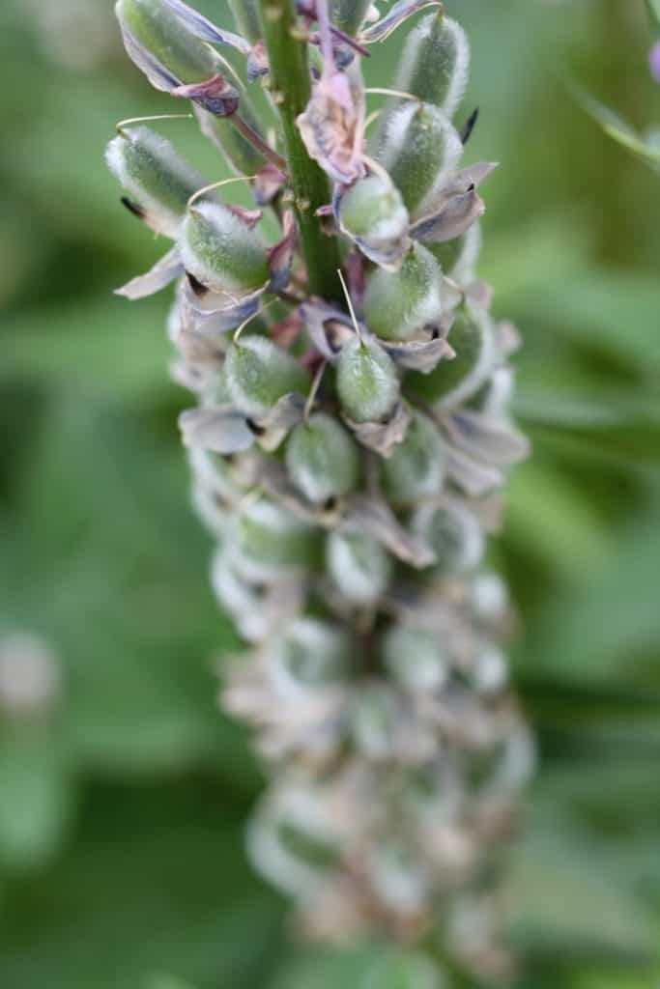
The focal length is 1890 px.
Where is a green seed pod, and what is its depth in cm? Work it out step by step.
Pixel: (418, 151)
Edges: (417, 211), (418, 103)
Size in the image = √((418 − 417)² + (211 − 103)²) = 108 px
Real size ≈ 1.3 cm
Distance = focal length × real size / size in the image = 1890 × 1.3 / 108 = 22.8 cm
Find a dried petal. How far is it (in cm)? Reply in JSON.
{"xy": [154, 277], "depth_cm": 24.7}
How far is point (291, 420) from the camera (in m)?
0.255
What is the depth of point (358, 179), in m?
0.222
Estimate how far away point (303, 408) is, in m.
0.255
